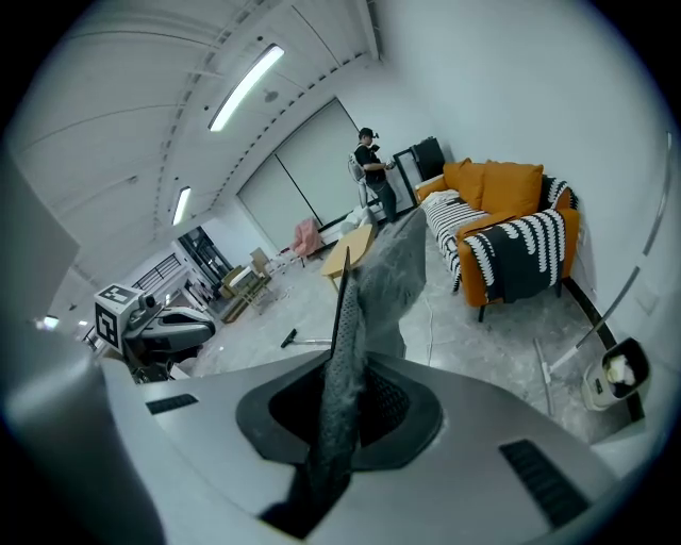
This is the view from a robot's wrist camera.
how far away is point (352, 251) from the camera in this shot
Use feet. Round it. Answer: Roughly 5 ft.
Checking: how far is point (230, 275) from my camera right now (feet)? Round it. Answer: Looks like 15 ft.
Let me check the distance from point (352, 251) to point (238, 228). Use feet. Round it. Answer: Roughly 14 ft in a straight line.
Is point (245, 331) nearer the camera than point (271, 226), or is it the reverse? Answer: Point (245, 331), by the look of it.
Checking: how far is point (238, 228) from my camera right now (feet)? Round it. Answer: The depth is 14 ft.
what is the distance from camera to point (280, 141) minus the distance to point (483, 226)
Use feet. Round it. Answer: Roughly 7 ft farther from the camera.
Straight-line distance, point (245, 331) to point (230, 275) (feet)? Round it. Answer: About 9 ft.
